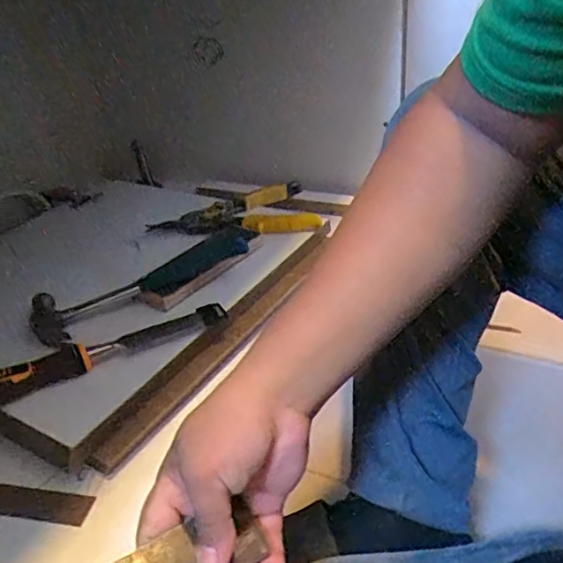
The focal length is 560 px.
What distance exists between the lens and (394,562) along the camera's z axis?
0.442 m

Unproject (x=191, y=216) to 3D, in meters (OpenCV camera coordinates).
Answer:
(-0.121, -0.087, 0.753)

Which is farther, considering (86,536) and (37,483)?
(37,483)

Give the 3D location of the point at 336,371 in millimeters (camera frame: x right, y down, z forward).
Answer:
(35, 57, 357)

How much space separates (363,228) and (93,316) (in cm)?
35.5

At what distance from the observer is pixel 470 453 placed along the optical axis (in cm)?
50.6

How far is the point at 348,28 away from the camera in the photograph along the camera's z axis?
659mm

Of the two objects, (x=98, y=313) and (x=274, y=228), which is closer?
(x=98, y=313)

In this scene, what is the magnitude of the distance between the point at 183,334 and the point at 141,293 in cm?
7.3

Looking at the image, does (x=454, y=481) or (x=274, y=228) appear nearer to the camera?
(x=454, y=481)

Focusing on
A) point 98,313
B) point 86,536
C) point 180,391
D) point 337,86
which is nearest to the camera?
point 86,536

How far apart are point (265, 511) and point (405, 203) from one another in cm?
22.1

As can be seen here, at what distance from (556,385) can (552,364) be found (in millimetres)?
36

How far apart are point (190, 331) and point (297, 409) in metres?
0.252

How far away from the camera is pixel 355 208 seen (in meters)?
0.384

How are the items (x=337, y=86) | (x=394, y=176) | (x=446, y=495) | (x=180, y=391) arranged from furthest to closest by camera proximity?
(x=337, y=86)
(x=180, y=391)
(x=446, y=495)
(x=394, y=176)

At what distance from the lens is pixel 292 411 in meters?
0.348

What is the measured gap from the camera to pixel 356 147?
811 millimetres

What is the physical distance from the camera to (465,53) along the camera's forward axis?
338mm

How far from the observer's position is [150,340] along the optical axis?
0.558 m

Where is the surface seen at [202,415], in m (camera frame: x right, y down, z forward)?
(-0.049, 0.083, 0.349)

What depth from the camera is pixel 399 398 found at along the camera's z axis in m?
0.507

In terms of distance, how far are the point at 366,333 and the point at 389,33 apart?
20.50 inches
